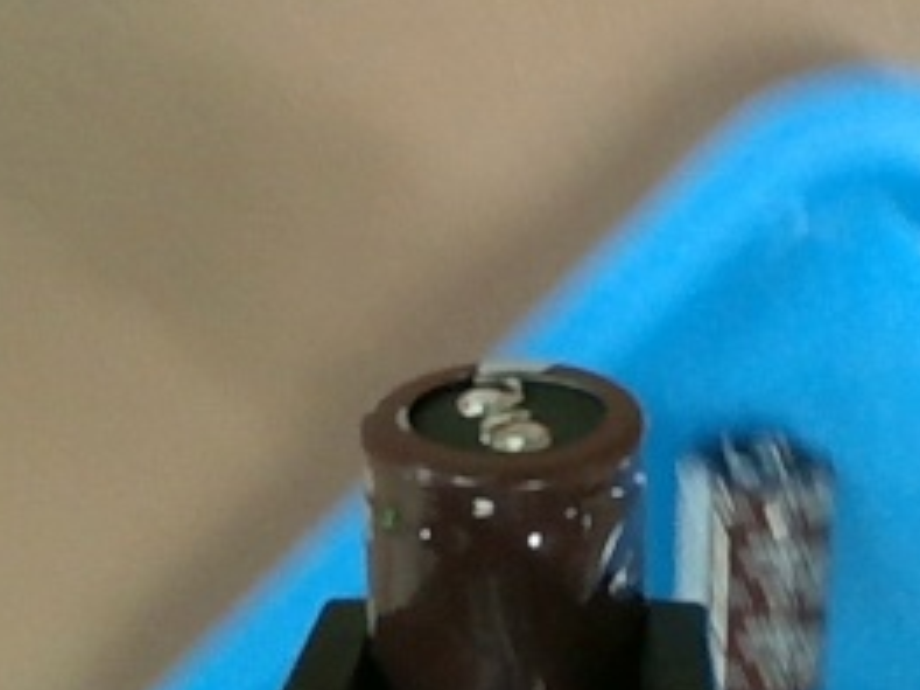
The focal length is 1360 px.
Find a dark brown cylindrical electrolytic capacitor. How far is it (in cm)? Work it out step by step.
Location: (501, 471)
Edges: (385, 673), (633, 671)
Apparent size = √((633 − 385)² + (673 − 671)²) = 248 px
Physical size ≈ 2.6 cm
Distance from the camera = focal length × physical size ÷ apparent size = 1360 × 2.6 ÷ 248 = 14.3 cm
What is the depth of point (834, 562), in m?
0.27
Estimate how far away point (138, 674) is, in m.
0.29
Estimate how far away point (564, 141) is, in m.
0.27
